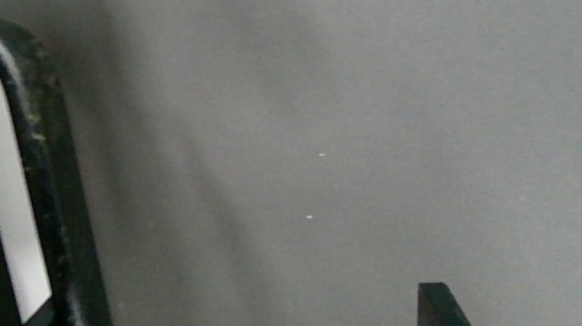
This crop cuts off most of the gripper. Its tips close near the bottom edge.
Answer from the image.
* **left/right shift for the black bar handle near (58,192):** 44 mm left
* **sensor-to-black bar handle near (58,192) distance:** 129 mm
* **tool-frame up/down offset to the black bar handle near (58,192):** 46 mm up
